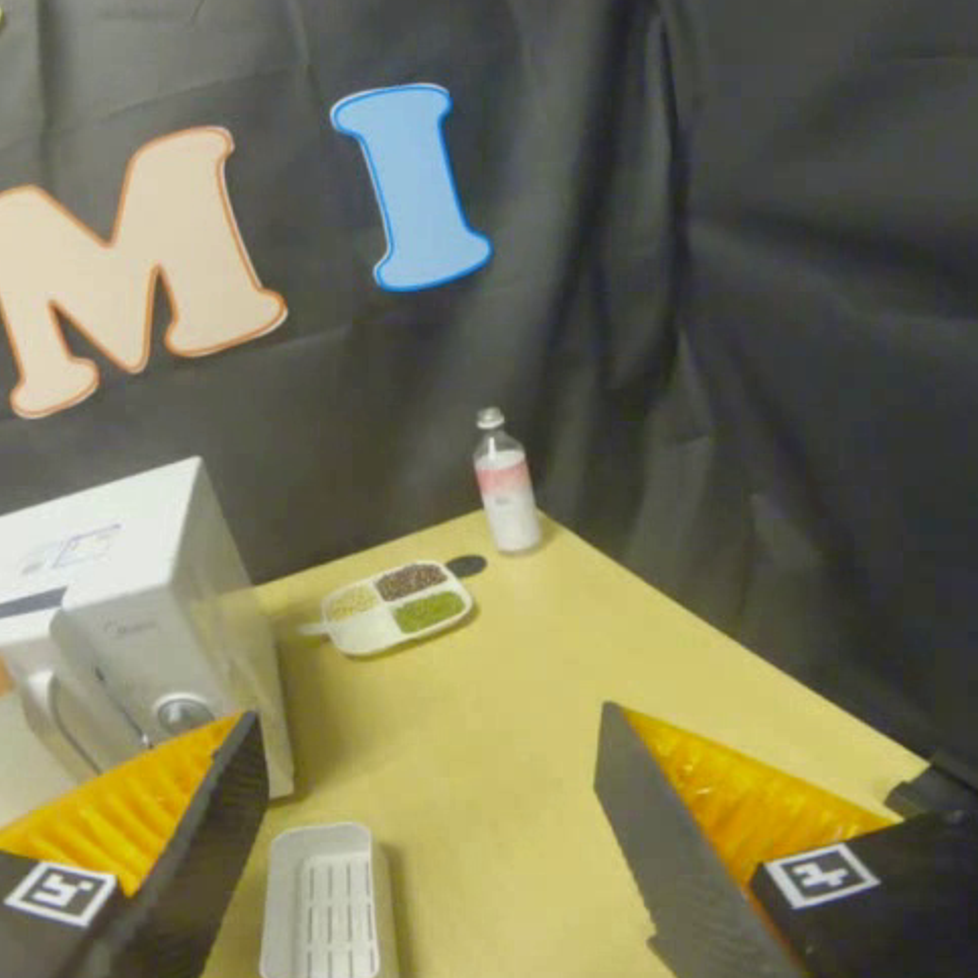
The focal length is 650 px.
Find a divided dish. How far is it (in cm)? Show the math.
Location: (397, 606)
Endpoints: (325, 635), (464, 583)
Apparent size = √((464 - 325)² + (635 - 583)²) = 148 px
Real size ≈ 16.3 cm
Depth = focal length × real size / apparent size = 650 × 16.3 / 148 = 71.6 cm
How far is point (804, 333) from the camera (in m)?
0.74
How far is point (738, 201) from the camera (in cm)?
77.1
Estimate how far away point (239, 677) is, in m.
0.43
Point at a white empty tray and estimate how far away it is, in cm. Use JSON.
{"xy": [329, 914], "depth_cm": 31.6}
